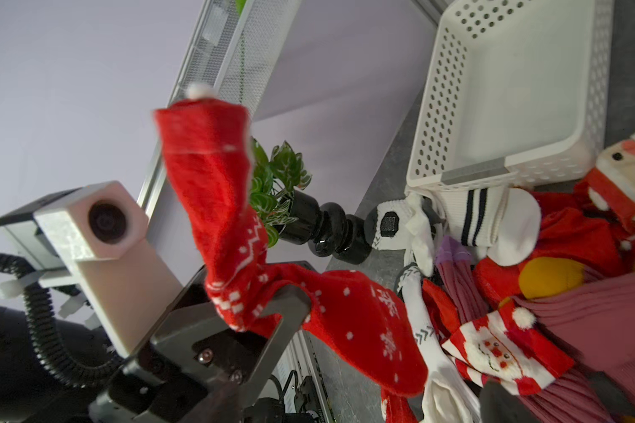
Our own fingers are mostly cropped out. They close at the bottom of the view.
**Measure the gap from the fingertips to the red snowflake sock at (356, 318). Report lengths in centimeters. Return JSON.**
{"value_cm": 6.3}

